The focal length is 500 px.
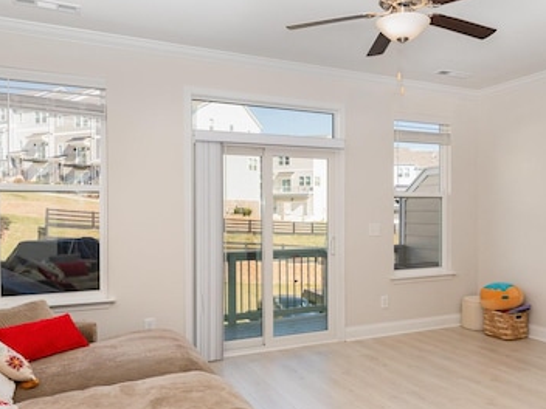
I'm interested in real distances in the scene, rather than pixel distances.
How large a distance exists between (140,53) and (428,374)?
12.0ft

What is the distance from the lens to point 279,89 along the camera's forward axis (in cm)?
493

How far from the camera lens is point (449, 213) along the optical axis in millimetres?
5673

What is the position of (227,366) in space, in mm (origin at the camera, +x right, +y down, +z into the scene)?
(-389, 1435, 4413)

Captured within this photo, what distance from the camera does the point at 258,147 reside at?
16.0 feet

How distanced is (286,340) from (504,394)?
7.15ft

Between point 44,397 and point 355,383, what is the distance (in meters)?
2.21

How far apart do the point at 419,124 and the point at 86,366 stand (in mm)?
4229

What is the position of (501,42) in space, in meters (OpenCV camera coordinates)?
(1.95, -1.38, 4.08)

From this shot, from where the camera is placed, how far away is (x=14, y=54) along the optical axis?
13.6ft

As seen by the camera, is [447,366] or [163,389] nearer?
[163,389]

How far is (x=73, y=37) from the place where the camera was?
4.27 m

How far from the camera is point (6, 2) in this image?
3751 millimetres

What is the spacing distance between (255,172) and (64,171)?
1635 millimetres

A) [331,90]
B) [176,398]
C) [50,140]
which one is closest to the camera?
[176,398]

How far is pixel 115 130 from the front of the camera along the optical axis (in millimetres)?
4383

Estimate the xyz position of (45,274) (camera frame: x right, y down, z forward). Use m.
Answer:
(-1.82, 0.58, 4.28)

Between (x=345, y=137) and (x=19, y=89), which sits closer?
(x=19, y=89)

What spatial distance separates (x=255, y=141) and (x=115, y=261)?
163 centimetres

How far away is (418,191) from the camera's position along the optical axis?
5610 millimetres

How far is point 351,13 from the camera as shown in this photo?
3.64 m

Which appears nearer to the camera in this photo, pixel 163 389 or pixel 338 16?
pixel 163 389

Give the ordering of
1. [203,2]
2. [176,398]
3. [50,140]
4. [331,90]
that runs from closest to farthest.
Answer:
[176,398], [203,2], [50,140], [331,90]
